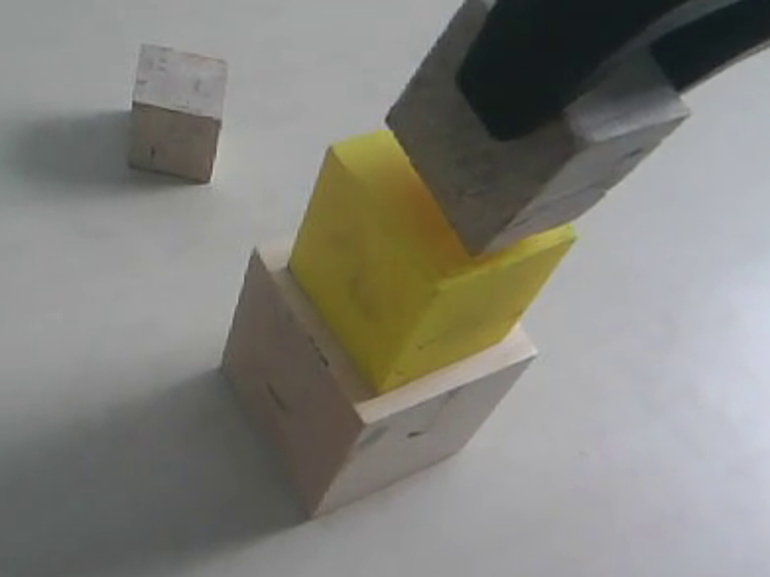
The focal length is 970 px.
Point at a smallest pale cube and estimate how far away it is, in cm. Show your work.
Pixel: (178, 87)
Opposite edges: (167, 172), (186, 54)
Apparent size = √((186 - 167)² + (172 - 54)²) = 120 px
True size ≈ 5.2 cm
Distance from the camera = focal length × true size / apparent size = 970 × 5.2 / 120 = 42.0 cm
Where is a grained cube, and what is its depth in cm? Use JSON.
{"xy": [503, 193], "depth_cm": 25.0}
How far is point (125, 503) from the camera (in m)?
0.365
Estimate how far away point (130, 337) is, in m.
0.403
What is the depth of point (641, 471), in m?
0.441
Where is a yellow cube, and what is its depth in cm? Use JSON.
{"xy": [385, 268], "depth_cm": 29.3}
